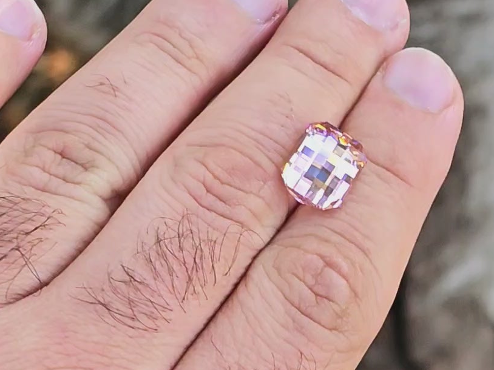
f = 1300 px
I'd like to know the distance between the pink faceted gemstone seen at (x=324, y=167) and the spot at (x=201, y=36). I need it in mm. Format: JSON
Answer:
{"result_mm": 33}
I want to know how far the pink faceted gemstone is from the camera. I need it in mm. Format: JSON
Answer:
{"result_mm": 200}
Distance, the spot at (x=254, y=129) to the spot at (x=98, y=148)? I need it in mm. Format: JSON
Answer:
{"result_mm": 25}
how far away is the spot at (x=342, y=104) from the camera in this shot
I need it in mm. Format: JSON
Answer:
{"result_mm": 209}
